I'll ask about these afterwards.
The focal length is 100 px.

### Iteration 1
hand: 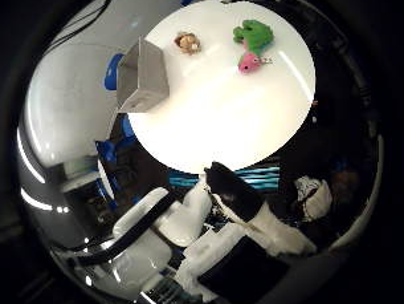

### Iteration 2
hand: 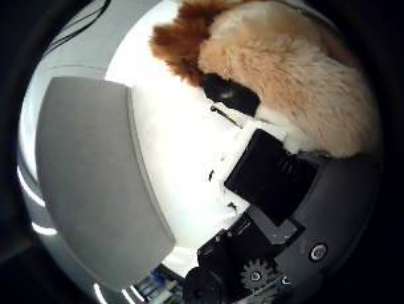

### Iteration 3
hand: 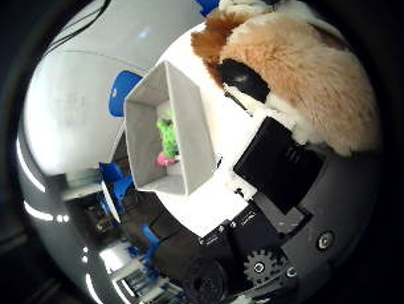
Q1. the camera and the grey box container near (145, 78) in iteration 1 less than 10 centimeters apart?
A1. no

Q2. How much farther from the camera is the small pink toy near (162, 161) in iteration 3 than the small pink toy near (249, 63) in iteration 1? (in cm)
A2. 14.1 centimeters

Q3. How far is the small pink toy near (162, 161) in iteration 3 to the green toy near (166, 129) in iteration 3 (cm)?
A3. 12.0 centimeters

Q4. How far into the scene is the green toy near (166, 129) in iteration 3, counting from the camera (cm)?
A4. 31.2 centimeters

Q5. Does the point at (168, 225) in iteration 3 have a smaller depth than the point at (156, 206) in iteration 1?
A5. no

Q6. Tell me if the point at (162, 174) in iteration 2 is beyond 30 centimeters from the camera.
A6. no

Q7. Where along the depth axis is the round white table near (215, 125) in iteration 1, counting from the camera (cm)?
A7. 36.1 centimeters

